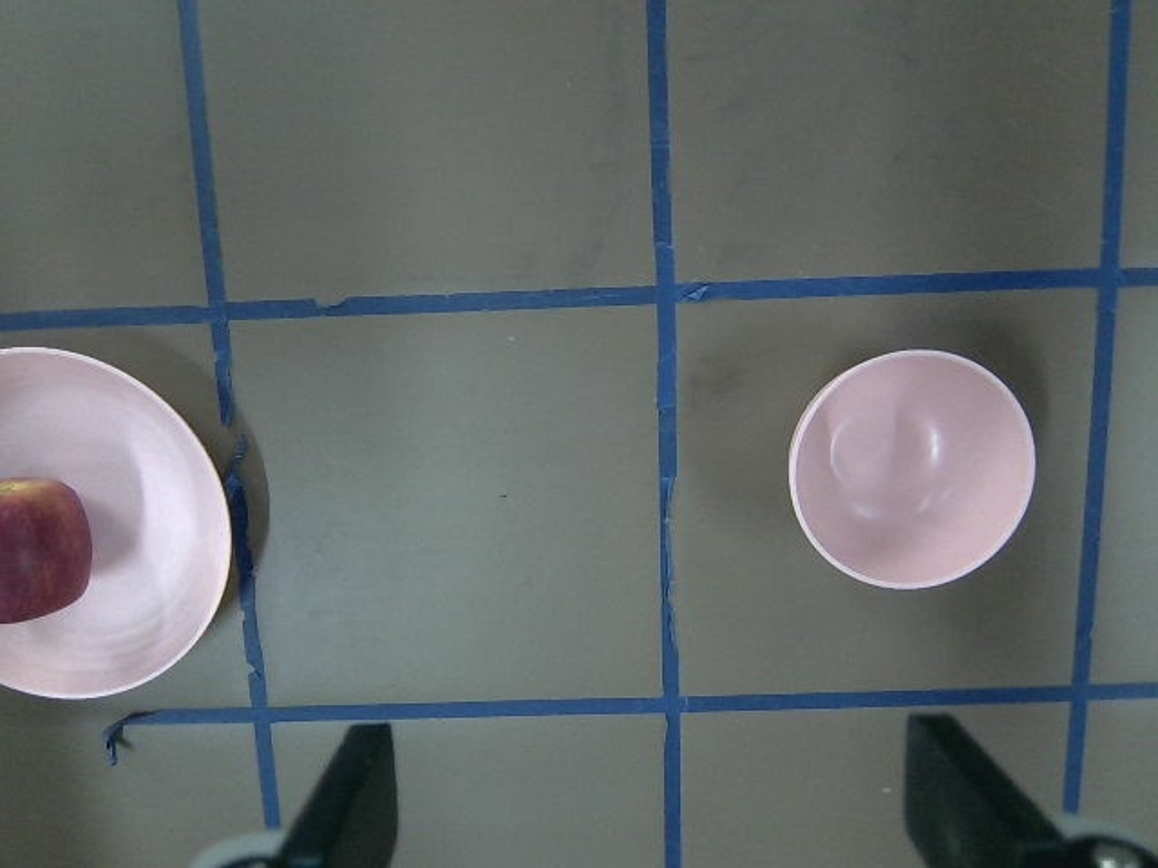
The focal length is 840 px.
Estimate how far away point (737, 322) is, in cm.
44.4
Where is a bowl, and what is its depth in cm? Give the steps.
Location: (911, 456)
Endpoints: (911, 349), (911, 588)
Size in pixels = 588 - 349 = 239 px
Physical size ~ 11.7 cm
Depth = focal length * physical size / size in pixels = 840 * 11.7 / 239 = 41.1 cm
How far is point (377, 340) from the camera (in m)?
0.45
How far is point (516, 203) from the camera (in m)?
0.43
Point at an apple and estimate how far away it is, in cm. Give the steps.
Location: (46, 537)
Endpoints: (46, 480), (46, 613)
Size in pixels = 613 - 480 = 133 px
Physical size ~ 6.8 cm
Depth = focal length * physical size / size in pixels = 840 * 6.8 / 133 = 42.9 cm
